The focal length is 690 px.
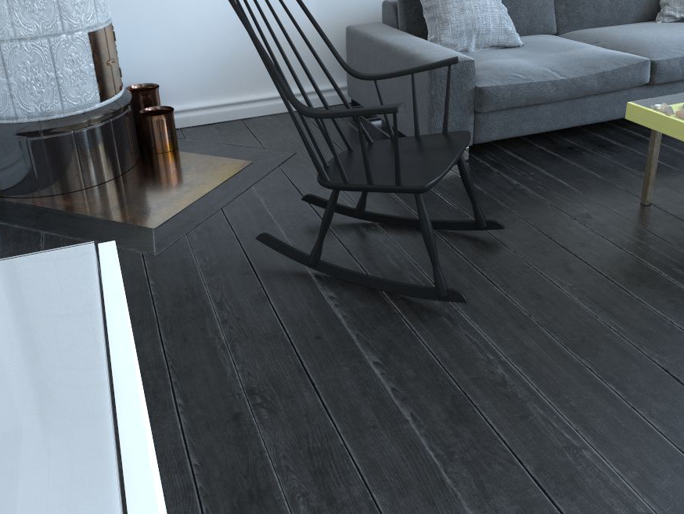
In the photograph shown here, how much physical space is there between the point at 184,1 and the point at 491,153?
1760 millimetres

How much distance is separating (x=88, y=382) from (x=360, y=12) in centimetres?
726

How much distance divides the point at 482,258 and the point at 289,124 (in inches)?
67.9

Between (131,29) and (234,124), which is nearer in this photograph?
(131,29)

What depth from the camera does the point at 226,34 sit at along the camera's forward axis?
362 centimetres

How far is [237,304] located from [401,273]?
1.81 ft

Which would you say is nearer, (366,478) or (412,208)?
(366,478)

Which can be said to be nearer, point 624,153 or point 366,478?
point 366,478

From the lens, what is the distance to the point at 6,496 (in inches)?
341

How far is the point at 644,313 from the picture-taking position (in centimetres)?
207

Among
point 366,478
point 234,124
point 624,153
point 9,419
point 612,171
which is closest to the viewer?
point 366,478

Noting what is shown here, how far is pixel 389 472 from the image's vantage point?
1585mm

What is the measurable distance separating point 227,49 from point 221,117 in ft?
1.23

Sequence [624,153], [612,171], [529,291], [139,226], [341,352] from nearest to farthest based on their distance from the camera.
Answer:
[341,352]
[529,291]
[139,226]
[612,171]
[624,153]

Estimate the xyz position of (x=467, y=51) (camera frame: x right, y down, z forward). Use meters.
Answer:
(0.63, -1.03, 3.39)

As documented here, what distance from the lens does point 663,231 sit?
2502 mm

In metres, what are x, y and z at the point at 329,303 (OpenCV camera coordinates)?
(-0.04, 0.14, 2.18)

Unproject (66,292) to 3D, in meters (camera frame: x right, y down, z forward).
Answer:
(-3.84, 0.49, 9.64)

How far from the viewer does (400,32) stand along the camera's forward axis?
3.44 m

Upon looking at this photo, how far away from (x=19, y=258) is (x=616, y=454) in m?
9.43

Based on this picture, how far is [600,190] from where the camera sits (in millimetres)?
2825

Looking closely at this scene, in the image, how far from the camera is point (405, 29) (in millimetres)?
3544

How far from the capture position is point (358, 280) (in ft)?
7.41
